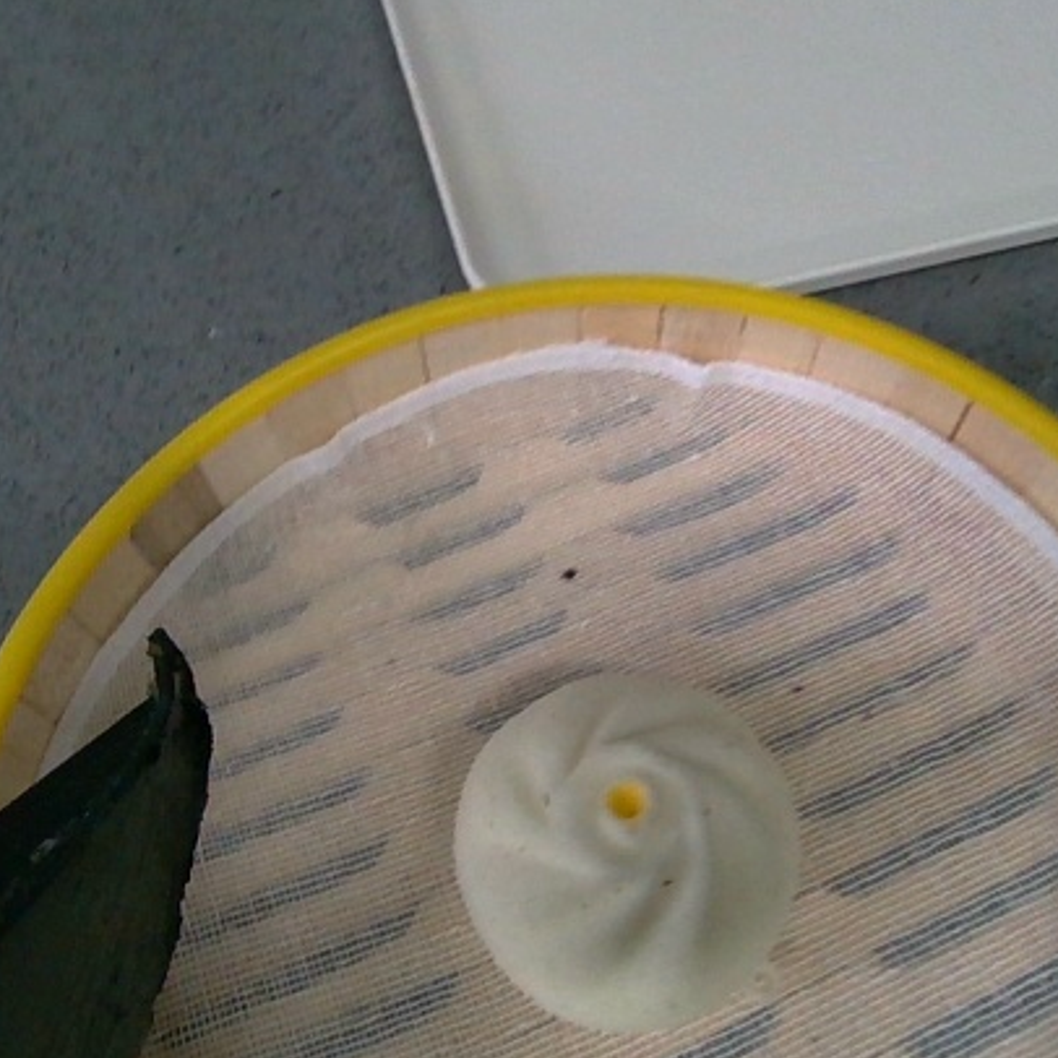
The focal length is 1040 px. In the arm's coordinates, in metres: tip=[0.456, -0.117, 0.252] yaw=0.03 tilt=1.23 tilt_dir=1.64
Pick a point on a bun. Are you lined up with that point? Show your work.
Bun: pixel (626, 845)
Going straight down, the gripper lands at: (626, 943)
Offset right in the image ~ 0.000 m
Offset up in the image ~ 0.013 m
Image right, in the arm's axes = (cos(yaw), sin(yaw)) = (cos(0.03), sin(0.03)) = (1.000, 0.030)
Image up, in the arm's axes = (-sin(yaw), cos(yaw)) = (-0.030, 1.000)
Move = offset right * image right + offset up * image up = 0.000 * (1.000, 0.030) + 0.013 * (-0.030, 1.000) = (0.000, 0.013) m
New position = tip + move = (0.456, -0.117) + (0.000, 0.013) = (0.456, -0.104) m
Distance to move = sqrt(0.000**2 + 0.013**2) = 0.013 m
Lined up (within 0.02 m)? 0.013 < 0.02, so yes
